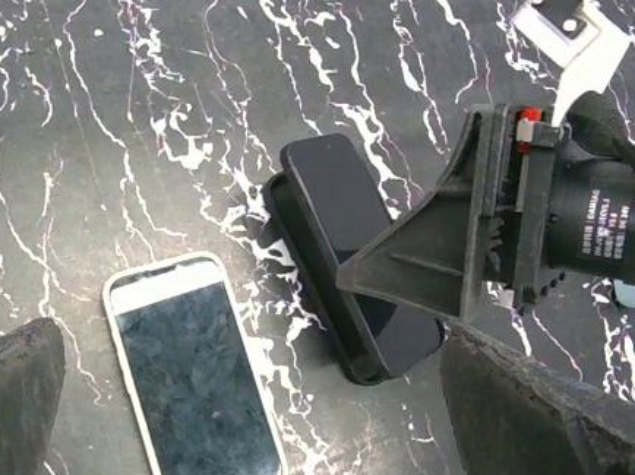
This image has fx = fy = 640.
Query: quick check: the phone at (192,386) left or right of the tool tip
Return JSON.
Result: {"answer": "left"}
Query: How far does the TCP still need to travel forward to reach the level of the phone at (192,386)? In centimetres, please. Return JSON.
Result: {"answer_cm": 10.0}
